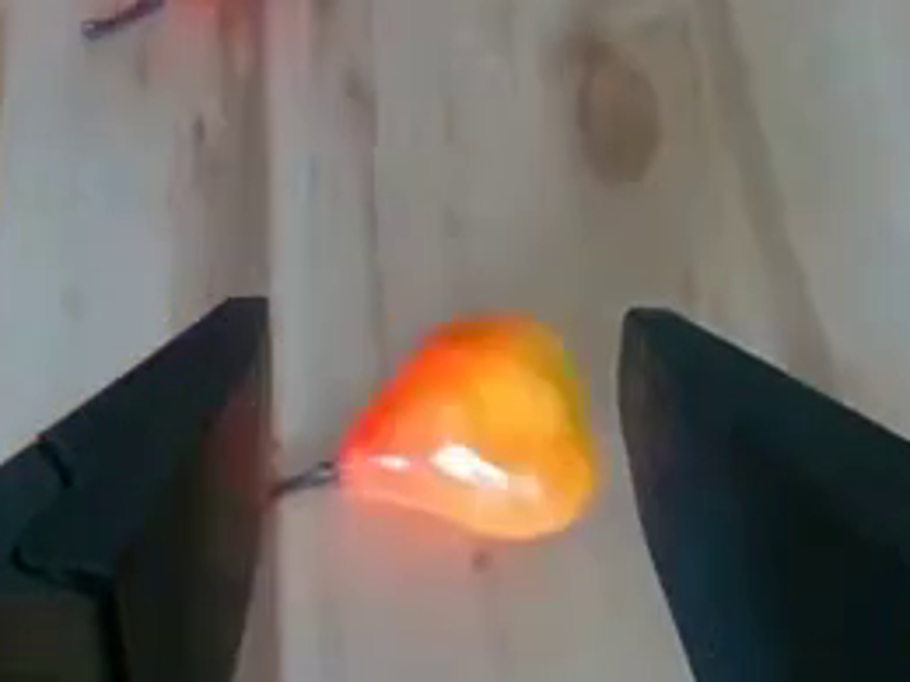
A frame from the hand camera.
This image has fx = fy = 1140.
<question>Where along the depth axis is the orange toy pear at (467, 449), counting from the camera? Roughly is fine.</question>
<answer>15 cm</answer>
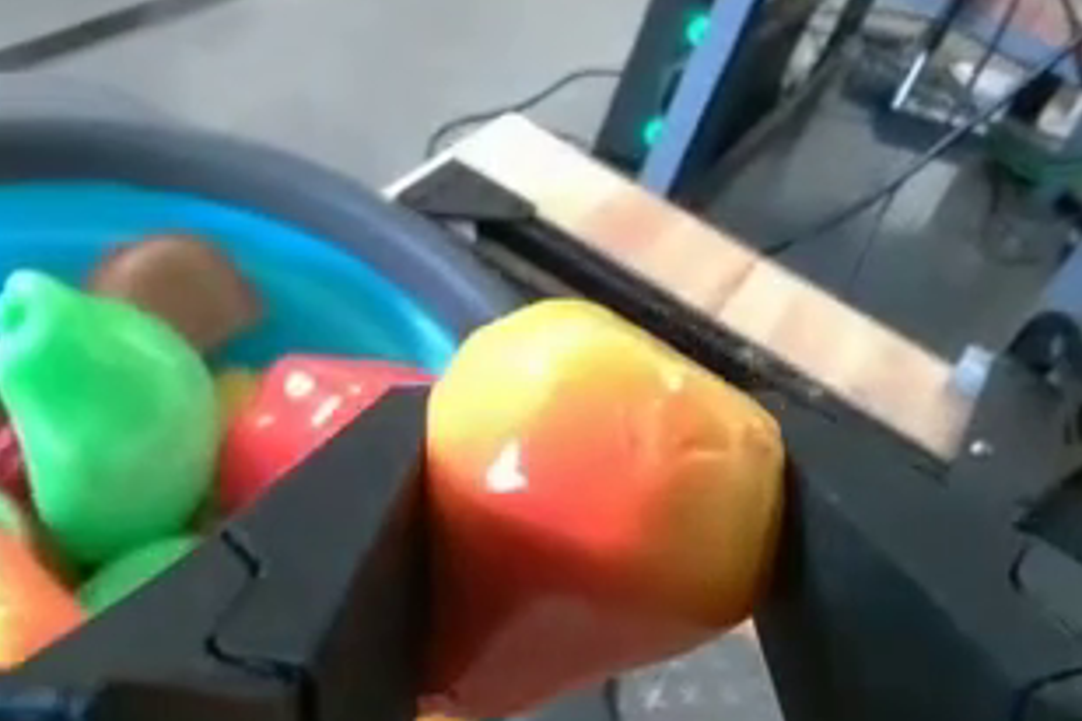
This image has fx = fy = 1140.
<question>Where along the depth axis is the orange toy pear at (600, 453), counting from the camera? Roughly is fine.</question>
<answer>9 cm</answer>
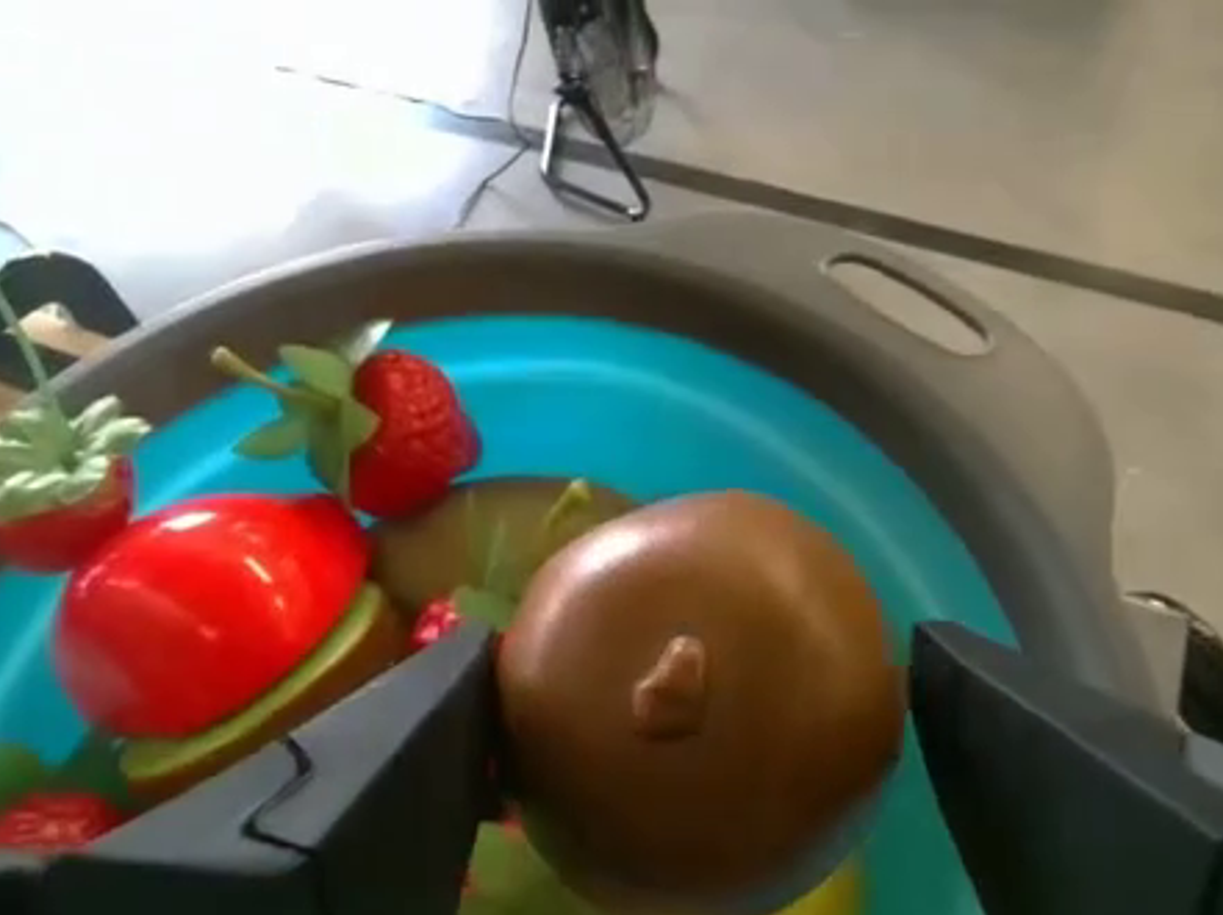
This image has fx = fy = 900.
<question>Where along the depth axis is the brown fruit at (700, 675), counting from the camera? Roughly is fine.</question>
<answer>9 cm</answer>
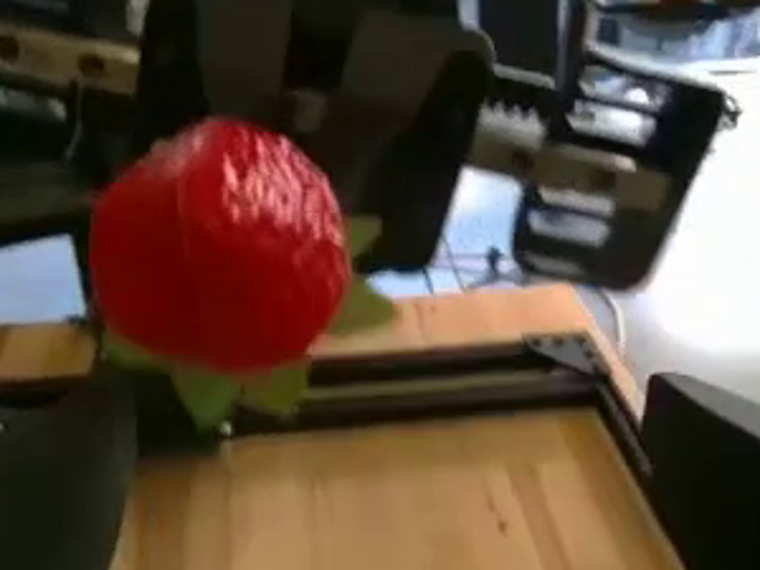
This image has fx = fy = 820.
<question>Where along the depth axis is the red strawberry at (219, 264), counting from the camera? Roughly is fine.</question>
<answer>10 cm</answer>
